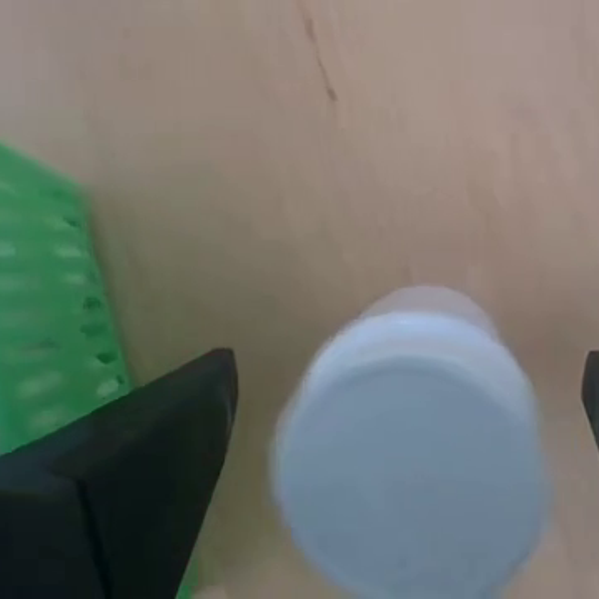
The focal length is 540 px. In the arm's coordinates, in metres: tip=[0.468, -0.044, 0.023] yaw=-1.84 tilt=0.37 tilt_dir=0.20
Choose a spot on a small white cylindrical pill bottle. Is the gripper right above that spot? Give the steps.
Small white cylindrical pill bottle: at (411, 448)
Spot straight below the gripper: (407, 389)
Gap right in the image ~ 0.003 m
Gap up in the image ~ 0.000 m
Image right, in the arm's axes = (cos(yaw), sin(yaw)) = (cos(-1.84), sin(-1.84)) = (-0.266, -0.964)
Image up, in the arm's axes = (-sin(yaw), cos(yaw)) = (0.964, -0.266)
Move = gap right * image right + gap up * image up = 0.003 * (-0.266, -0.964) + 0.000 * (0.964, -0.266) = (-0.001, -0.003) m
Goal = tip + move = (0.468, -0.044) + (-0.001, -0.003) = (0.467, -0.047) m
Distance to move = sqrt((-0.001)**2 + (-0.003)**2) = 0.003 m
Lined up (within 0.02 m)? 0.003 < 0.02, so yes
